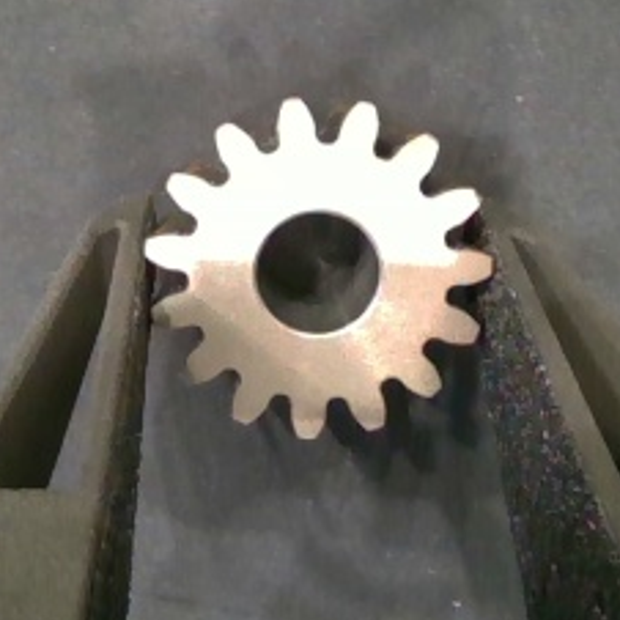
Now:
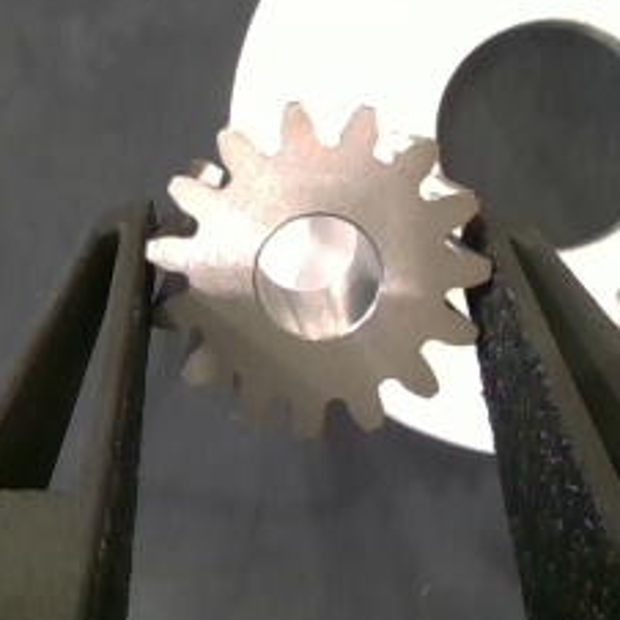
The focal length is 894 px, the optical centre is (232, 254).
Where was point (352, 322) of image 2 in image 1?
moved
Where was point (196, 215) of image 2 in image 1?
moved
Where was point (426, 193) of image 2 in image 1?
moved
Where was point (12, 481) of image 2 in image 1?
on the gripper
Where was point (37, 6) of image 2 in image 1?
out of view
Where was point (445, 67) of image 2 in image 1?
out of view
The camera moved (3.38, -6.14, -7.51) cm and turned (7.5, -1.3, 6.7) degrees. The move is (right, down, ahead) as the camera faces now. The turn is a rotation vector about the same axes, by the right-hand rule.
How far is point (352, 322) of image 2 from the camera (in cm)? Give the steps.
In image 1: it moved, so can't triangulate
Depth by eye ≈ 10.7 cm
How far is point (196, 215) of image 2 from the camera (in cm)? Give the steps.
In image 1: it moved, so can't triangulate
Depth by eye ≈ 10.7 cm
